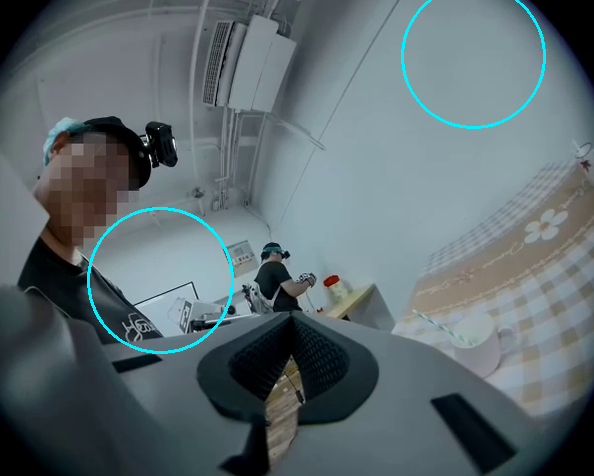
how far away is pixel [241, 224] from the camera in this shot 6.4 feet
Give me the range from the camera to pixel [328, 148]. 3.6 feet
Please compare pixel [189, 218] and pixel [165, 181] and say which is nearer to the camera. pixel [165, 181]
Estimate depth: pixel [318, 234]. 4.7 feet
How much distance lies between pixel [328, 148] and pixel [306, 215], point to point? 2.2 feet
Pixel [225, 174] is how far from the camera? 5.3 feet
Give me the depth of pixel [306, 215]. 4.9 feet
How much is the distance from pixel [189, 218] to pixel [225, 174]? 2.7 feet
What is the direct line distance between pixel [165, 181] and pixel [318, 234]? 5.9 feet
